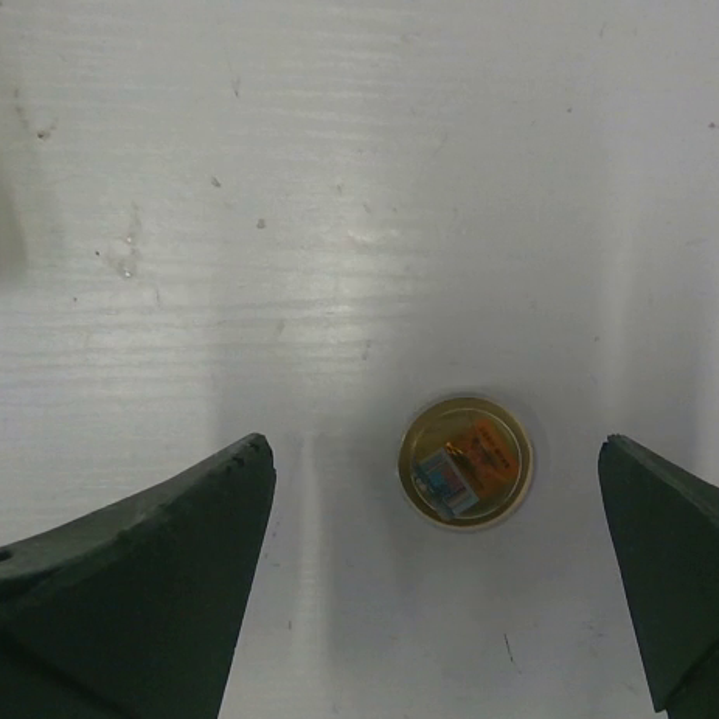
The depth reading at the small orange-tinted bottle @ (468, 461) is sixteen centimetres.
